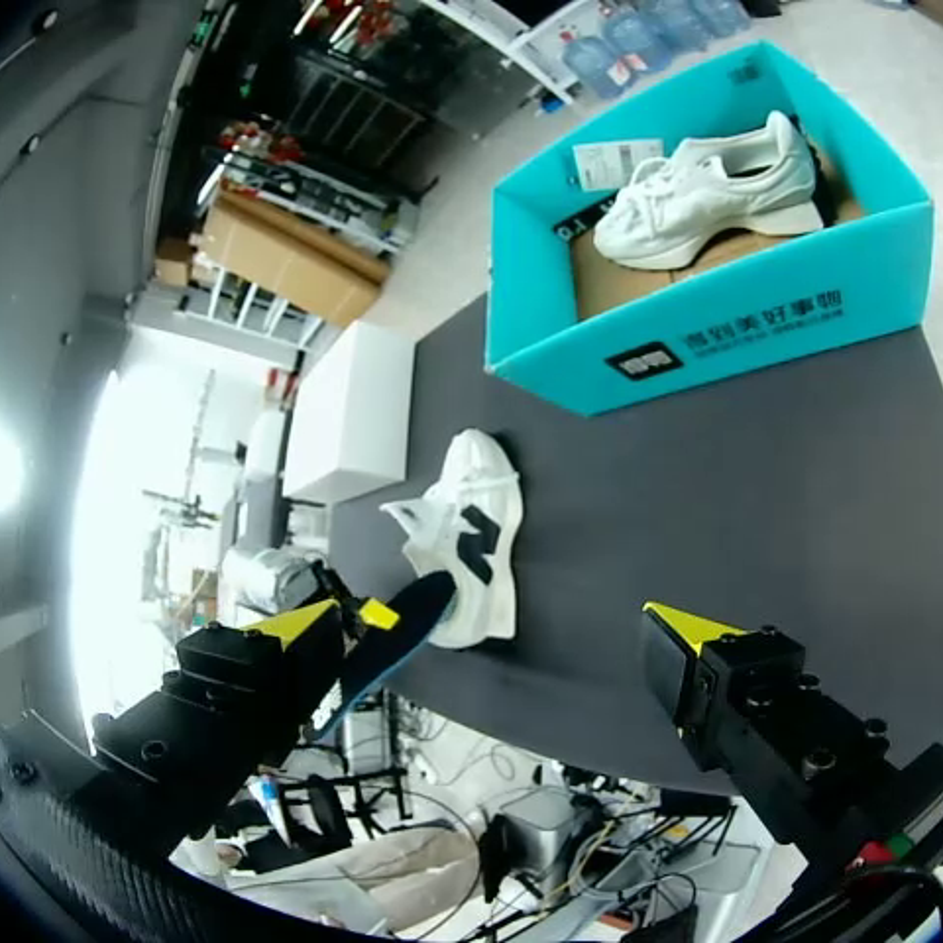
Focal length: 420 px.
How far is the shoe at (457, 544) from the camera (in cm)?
52.9
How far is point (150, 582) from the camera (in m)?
1.24
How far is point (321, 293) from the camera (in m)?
3.29
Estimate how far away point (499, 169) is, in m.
2.30
